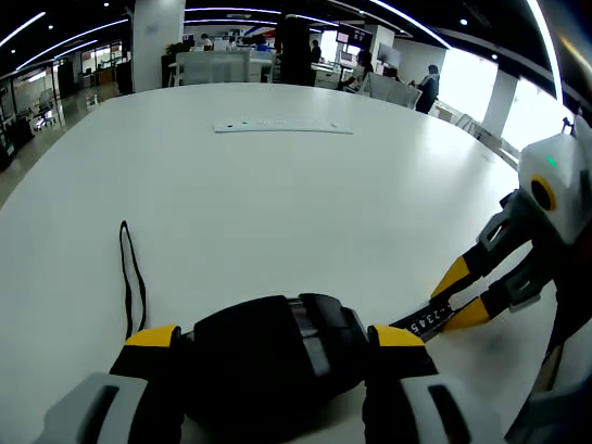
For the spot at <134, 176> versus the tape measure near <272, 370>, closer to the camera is the tape measure near <272, 370>.
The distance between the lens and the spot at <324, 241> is 217 mm.
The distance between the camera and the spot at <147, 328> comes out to 123 mm.
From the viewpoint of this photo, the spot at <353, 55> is 2979 mm away.
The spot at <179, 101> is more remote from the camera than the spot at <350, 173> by 210 mm.
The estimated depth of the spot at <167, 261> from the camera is 168 mm.
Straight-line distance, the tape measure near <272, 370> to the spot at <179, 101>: 706 mm.
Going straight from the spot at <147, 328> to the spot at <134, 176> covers 214 mm.
